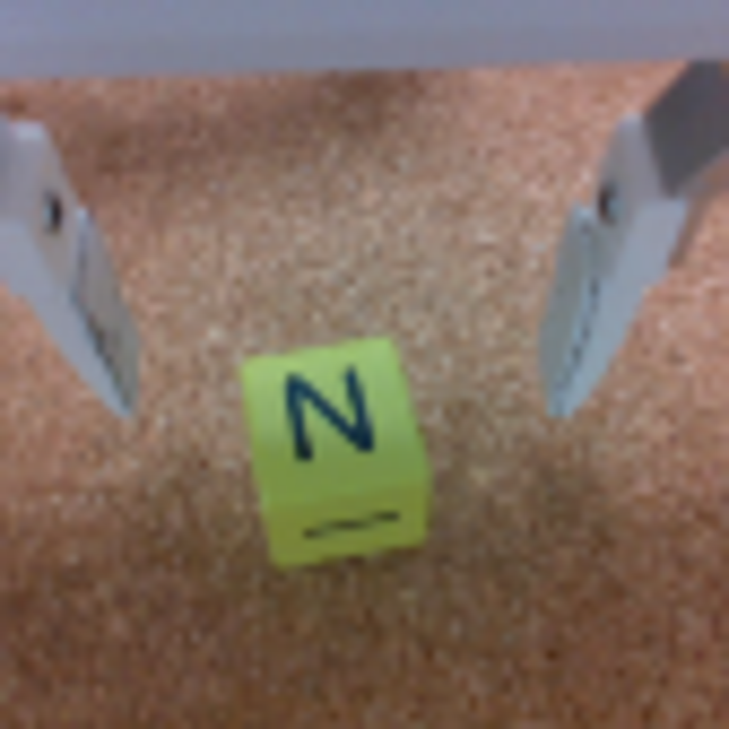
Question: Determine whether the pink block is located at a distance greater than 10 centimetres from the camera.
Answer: The camera can't see the pink block from here.

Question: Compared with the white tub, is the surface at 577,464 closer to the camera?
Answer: I don't see any white tub in this image.

Question: Locate the yellow block with one point.
Answer: 334,446

Question: How far does the surface at 125,481 sit from the surface at 594,125?
Answer: 17.6 centimetres.

Question: what depth is the surface at 429,316 at
Answer: 24.4 centimetres.

